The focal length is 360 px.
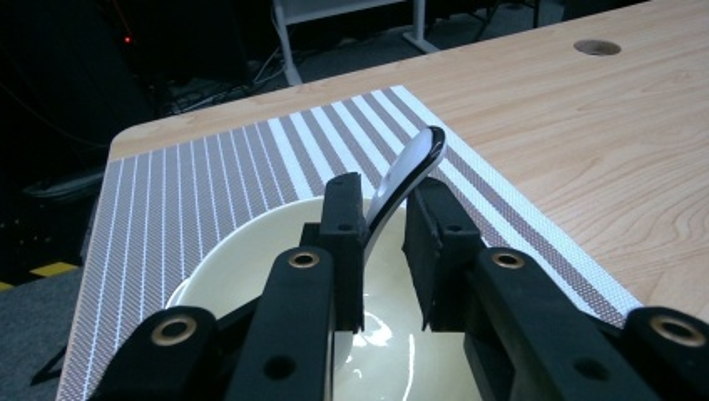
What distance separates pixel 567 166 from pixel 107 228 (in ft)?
1.17

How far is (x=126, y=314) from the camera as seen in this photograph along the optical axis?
21.8cm

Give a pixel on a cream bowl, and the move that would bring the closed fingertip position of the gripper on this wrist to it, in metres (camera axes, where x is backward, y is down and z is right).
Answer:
(251, 276), offset (-0.063, 0.035, -0.059)

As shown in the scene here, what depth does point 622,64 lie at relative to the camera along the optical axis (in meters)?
0.39

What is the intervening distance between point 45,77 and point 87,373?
1397mm

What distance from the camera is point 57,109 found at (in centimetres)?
123.2

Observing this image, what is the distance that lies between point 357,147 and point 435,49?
1.81m

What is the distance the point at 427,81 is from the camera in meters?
0.40

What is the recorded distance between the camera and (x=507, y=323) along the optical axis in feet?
0.20

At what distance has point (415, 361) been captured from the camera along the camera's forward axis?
178 millimetres

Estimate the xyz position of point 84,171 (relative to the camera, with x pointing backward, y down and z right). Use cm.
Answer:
(-137.0, -11.3, -102.8)

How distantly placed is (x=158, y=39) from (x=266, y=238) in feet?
6.39

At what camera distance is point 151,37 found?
1.73 metres

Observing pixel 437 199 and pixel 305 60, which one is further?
pixel 305 60

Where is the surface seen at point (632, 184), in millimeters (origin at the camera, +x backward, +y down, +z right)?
(-261, -12, 202)

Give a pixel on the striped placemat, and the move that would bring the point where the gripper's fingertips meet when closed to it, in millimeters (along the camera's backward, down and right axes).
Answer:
[183,182], offset (-195, -17, -155)

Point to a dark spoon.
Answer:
(410, 171)

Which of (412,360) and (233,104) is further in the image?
(233,104)

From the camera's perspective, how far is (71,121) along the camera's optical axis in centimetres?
126.8
